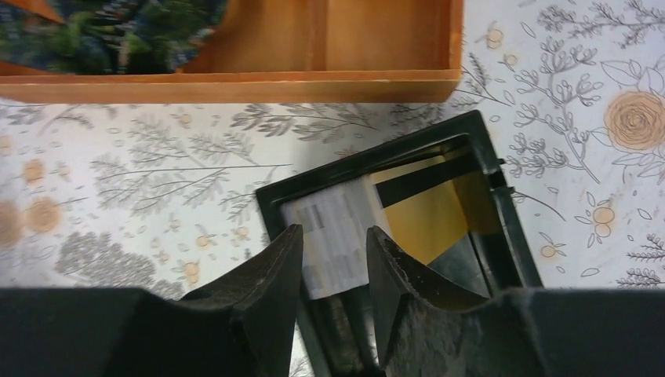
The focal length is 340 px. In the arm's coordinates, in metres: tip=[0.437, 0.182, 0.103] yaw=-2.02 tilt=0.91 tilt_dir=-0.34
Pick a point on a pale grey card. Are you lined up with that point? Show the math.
Pale grey card: at (329, 211)
Where the gripper would land if lowered straight down: (341, 229)
Offset right in the image ≈ -0.007 m
Offset up in the image ≈ 0.009 m
Image right, in the arm's axes = (cos(yaw), sin(yaw)) = (cos(-2.02), sin(-2.02)) = (-0.434, -0.901)
Image up, in the arm's axes = (-sin(yaw), cos(yaw)) = (0.901, -0.434)
Move = offset right · image right + offset up · image up = -0.007 · (-0.434, -0.901) + 0.009 · (0.901, -0.434) = (0.011, 0.002) m
New position = tip + move = (0.437, 0.182) + (0.011, 0.002) = (0.448, 0.184) m
Distance to move = √(0.011² + 0.002²) = 0.011 m
Lined up (within 0.02 m)? 0.011 < 0.02, so yes
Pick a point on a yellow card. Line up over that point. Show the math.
Yellow card: at (428, 217)
Where the gripper would land if lowered straight down: (341, 229)
Offset right in the image ≈ 0.047 m
Offset up in the image ≈ 0.005 m
Image right, in the arm's axes = (cos(yaw), sin(yaw)) = (cos(-2.02), sin(-2.02)) = (-0.434, -0.901)
Image up, in the arm's axes = (-sin(yaw), cos(yaw)) = (0.901, -0.434)
Move = offset right · image right + offset up · image up = 0.047 · (-0.434, -0.901) + 0.005 · (0.901, -0.434) = (-0.016, -0.045) m
New position = tip + move = (0.437, 0.182) + (-0.016, -0.045) = (0.421, 0.137) m
Distance to move = √((-0.016)² + (-0.045)²) = 0.048 m
Already lined up (within 0.02 m)? 0.048 ≥ 0.02, so no
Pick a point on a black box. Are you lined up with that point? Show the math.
Black box: at (368, 159)
Where the gripper would land if lowered straight down: (341, 229)
Offset right in the image ≈ 0.014 m
Offset up in the image ≈ 0.036 m
Image right, in the arm's axes = (cos(yaw), sin(yaw)) = (cos(-2.02), sin(-2.02)) = (-0.434, -0.901)
Image up, in the arm's axes = (-sin(yaw), cos(yaw)) = (0.901, -0.434)
Move = offset right · image right + offset up · image up = 0.014 · (-0.434, -0.901) + 0.036 · (0.901, -0.434) = (0.026, -0.028) m
New position = tip + move = (0.437, 0.182) + (0.026, -0.028) = (0.463, 0.154) m
Distance to move = √(0.026² + (-0.028)²) = 0.038 m
Lined up (within 0.02 m)? 0.038 ≥ 0.02, so no
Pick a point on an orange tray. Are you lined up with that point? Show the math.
Orange tray: at (236, 86)
Where the gripper would land if lowered straight down: (341, 229)
Offset right in the image ≈ -0.071 m
Offset up in the image ≈ 0.088 m
Image right, in the arm's axes = (cos(yaw), sin(yaw)) = (cos(-2.02), sin(-2.02)) = (-0.434, -0.901)
Image up, in the arm's axes = (-sin(yaw), cos(yaw)) = (0.901, -0.434)
Move = offset right · image right + offset up · image up = -0.071 · (-0.434, -0.901) + 0.088 · (0.901, -0.434) = (0.110, 0.026) m
New position = tip + move = (0.437, 0.182) + (0.110, 0.026) = (0.547, 0.208) m
Distance to move = √(0.110² + 0.026²) = 0.113 m
Lined up (within 0.02 m)? 0.113 ≥ 0.02, so no
